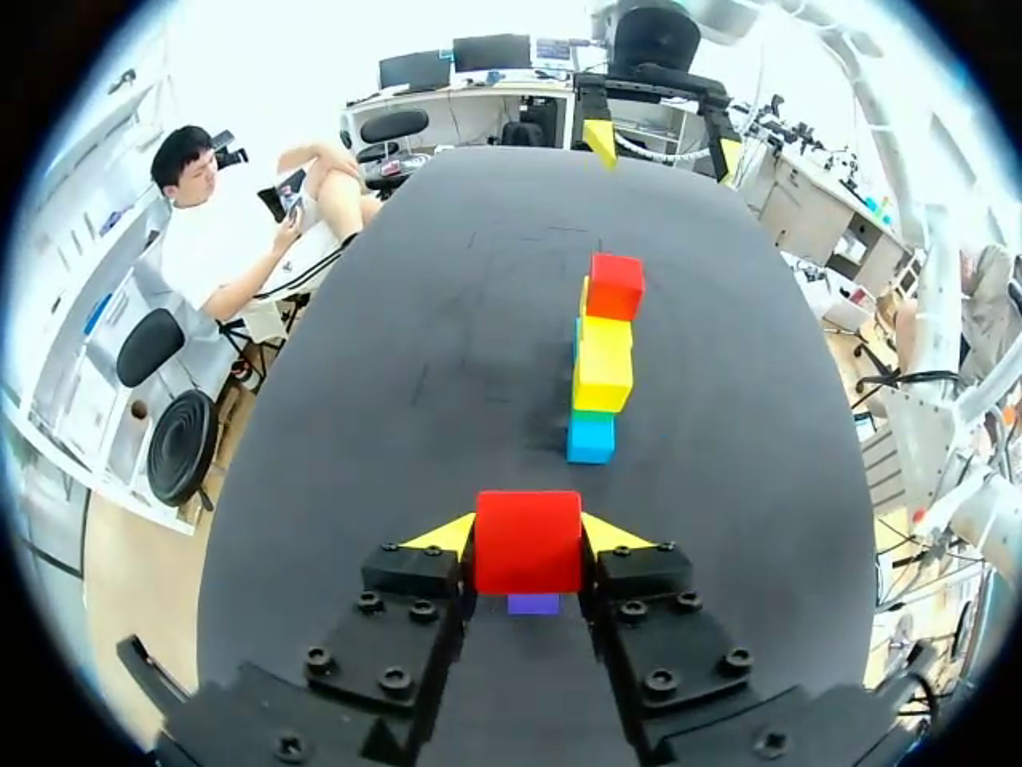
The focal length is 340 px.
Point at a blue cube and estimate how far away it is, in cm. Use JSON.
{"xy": [591, 430], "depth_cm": 22.8}
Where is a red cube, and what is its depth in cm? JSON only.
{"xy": [615, 278], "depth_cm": 18.6}
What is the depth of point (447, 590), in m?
0.065
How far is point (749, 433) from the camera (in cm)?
26.0
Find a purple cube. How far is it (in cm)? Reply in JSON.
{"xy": [519, 603], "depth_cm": 17.1}
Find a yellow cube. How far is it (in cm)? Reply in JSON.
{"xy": [601, 384], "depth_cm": 18.1}
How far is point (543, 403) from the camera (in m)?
0.276
